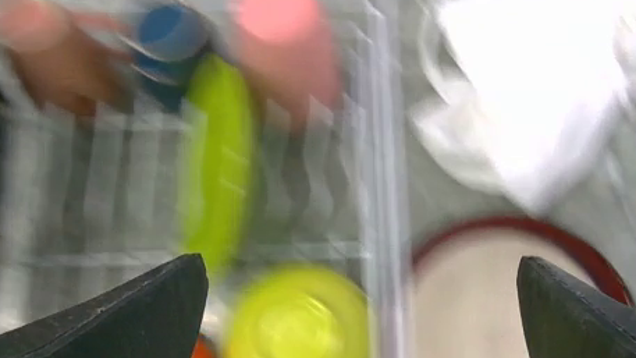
Q: Poking the white cloth rag so it moves toward the image's vertical centre line: left or right side?
A: Right
Q: Would a gripper entering from the left border of the photo reach the lime green plate at pixel (217, 167) sooner than one entering from the right border?
A: Yes
Q: Which image half, right or left, should the arm drop a lid in so it shares a side with the white cloth rag?
A: Right
Q: Would shoving the lime green plate at pixel (217, 167) rightward bring it closer to the middle of the picture?
A: Yes
